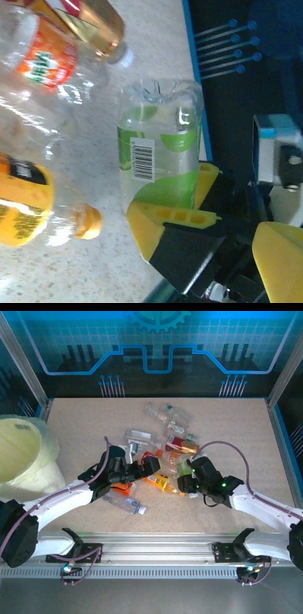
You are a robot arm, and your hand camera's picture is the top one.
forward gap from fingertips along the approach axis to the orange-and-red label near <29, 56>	15.2cm.
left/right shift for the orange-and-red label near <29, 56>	Left: 7.1cm.
